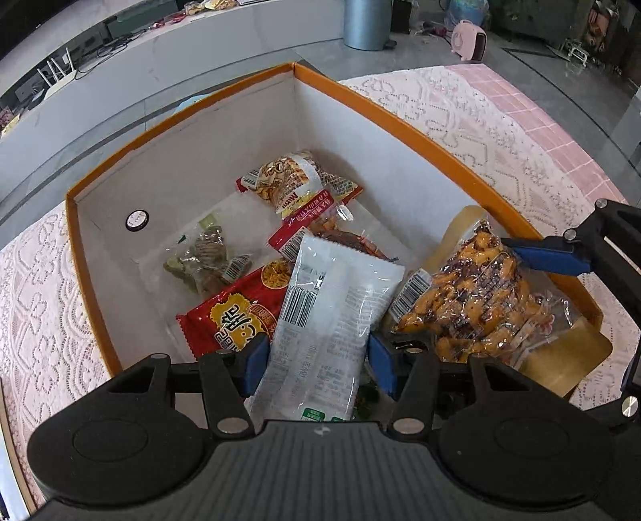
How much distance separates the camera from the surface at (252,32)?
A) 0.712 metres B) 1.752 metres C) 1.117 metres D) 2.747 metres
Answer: C) 1.117 metres
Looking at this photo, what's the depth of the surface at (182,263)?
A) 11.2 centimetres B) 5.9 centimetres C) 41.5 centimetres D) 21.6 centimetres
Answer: D) 21.6 centimetres
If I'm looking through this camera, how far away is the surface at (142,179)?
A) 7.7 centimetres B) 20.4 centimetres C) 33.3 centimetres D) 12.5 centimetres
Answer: B) 20.4 centimetres
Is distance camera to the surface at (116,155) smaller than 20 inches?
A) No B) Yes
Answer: B) Yes
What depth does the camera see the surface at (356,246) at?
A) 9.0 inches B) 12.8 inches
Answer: A) 9.0 inches
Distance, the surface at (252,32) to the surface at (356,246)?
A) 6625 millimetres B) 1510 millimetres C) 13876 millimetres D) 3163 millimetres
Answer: B) 1510 millimetres
